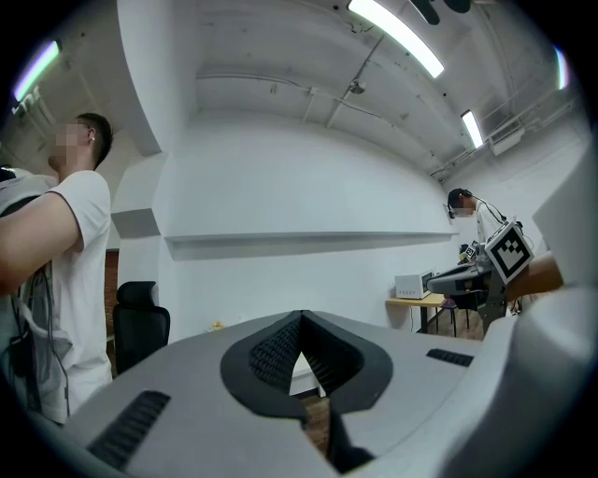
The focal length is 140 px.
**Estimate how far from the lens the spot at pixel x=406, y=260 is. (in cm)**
Looks like 168 cm.

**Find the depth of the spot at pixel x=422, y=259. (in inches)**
Depth: 72 in.

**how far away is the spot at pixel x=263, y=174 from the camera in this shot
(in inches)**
Its depth is about 45 in.

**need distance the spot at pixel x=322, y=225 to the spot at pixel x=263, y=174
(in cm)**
That's roughly 68 cm.

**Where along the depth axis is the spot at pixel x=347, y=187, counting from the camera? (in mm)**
The depth is 1415 mm.

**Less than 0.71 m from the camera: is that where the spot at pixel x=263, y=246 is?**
Nope

